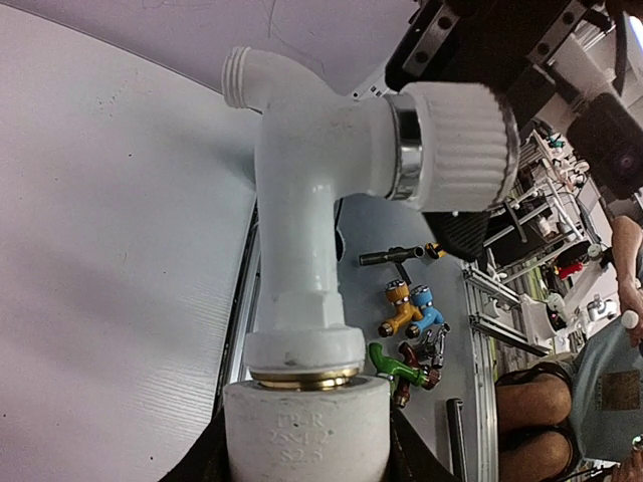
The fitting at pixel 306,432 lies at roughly 6 cm from the camera.
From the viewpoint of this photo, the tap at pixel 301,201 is 8 cm away.
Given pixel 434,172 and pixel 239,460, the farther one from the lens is pixel 434,172.
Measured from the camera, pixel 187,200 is 46 cm away.
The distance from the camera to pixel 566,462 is 52 cm.
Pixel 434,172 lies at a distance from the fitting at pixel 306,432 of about 8 cm.
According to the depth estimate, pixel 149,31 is 51 cm from the camera.
